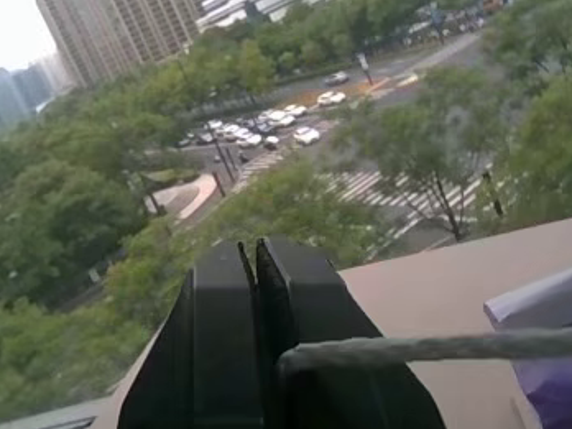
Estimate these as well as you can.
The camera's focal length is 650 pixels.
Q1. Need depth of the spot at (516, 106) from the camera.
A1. 0.897 m

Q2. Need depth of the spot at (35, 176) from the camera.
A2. 1.091 m

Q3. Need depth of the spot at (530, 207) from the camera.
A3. 0.937 m

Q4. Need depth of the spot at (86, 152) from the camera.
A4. 1.052 m

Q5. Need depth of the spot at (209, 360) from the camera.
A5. 0.066 m

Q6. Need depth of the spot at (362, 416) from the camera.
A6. 0.062 m

